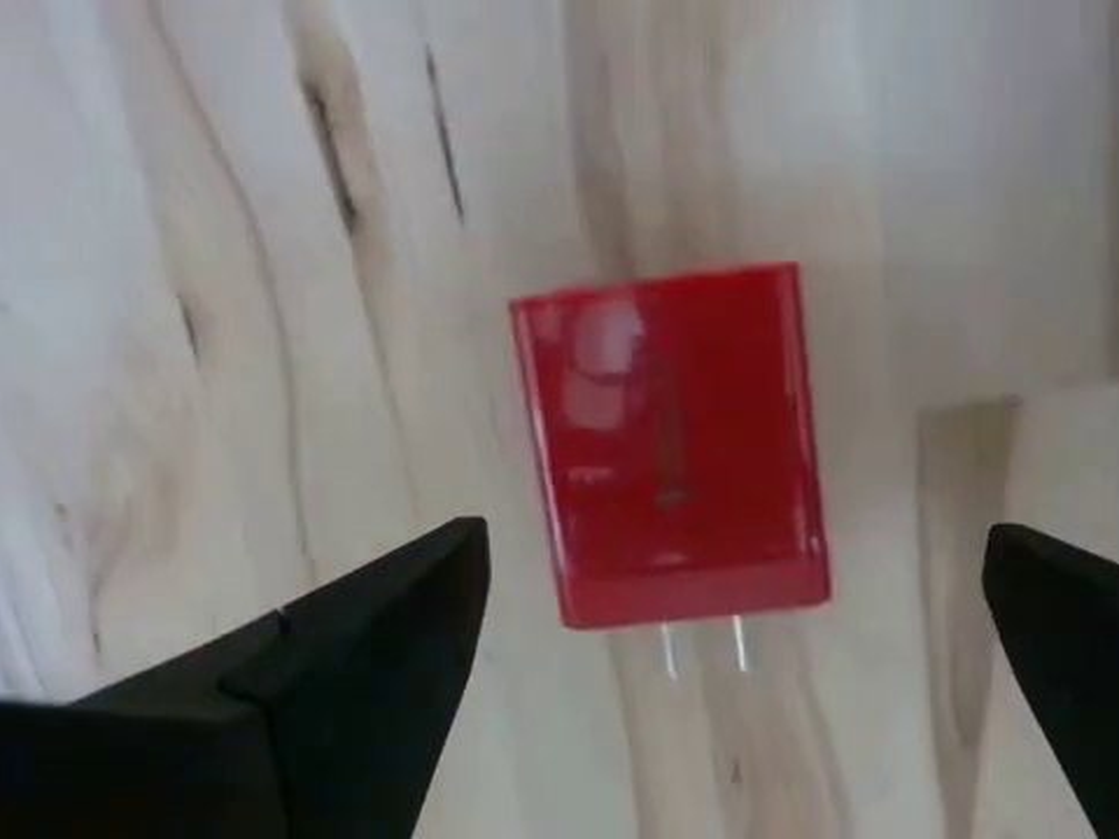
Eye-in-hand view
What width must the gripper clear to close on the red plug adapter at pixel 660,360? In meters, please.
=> 0.042 m
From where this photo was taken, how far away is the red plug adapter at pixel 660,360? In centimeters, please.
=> 11.3 cm
